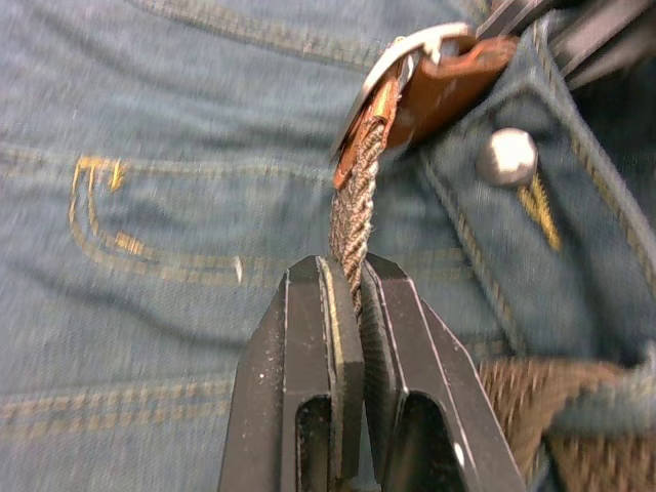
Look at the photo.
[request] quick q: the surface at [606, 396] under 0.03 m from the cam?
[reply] no
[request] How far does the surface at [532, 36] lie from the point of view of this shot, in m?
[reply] 0.107 m
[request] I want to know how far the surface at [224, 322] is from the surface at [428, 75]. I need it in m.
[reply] 0.090 m
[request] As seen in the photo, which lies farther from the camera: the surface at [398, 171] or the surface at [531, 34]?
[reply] the surface at [398, 171]
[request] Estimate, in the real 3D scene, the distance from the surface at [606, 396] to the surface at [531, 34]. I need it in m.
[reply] 0.092 m
